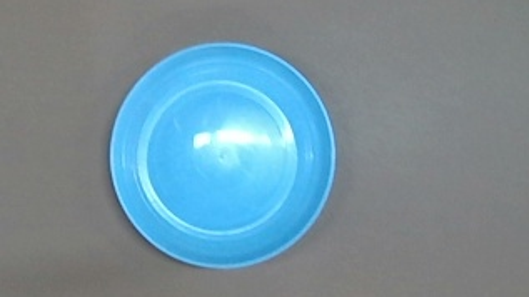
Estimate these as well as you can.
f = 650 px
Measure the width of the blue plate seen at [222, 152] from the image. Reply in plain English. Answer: 198 mm wide.
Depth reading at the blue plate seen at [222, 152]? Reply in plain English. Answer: 586 mm from the camera.
